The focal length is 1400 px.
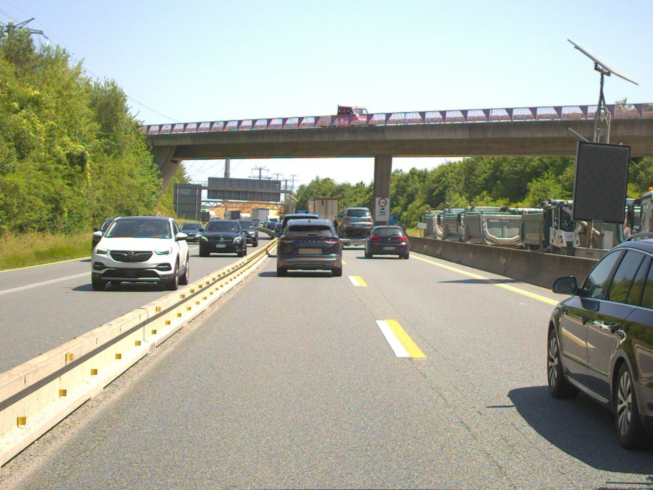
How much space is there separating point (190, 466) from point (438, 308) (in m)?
16.5

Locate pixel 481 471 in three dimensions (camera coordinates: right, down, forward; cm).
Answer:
(97, 141, 876)

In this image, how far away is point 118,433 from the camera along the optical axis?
1008 cm

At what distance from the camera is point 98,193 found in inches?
2871

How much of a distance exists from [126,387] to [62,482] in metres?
4.51

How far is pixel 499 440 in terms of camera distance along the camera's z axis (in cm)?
977

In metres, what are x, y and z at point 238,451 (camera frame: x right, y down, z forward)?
(-0.59, 1.38, 9.40)

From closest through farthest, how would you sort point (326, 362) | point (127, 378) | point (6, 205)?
1. point (127, 378)
2. point (326, 362)
3. point (6, 205)

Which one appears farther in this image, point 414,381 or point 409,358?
point 409,358

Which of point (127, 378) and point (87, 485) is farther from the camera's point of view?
point (127, 378)

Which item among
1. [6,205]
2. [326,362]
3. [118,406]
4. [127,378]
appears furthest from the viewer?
[6,205]

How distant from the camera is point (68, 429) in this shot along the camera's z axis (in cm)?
1012

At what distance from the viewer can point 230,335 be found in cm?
1841

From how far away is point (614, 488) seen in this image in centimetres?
823

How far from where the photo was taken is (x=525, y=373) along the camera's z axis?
14.4 metres

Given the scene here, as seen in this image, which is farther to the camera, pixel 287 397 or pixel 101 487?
pixel 287 397

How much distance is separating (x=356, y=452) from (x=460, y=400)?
289 centimetres

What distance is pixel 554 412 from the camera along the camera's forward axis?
11437 millimetres

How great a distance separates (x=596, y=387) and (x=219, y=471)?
367 centimetres

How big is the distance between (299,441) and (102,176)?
6451 centimetres

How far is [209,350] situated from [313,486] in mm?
8442

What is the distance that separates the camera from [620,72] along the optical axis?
1478 inches

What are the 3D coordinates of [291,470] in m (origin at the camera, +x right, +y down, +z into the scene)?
(-0.21, 1.37, 8.57)
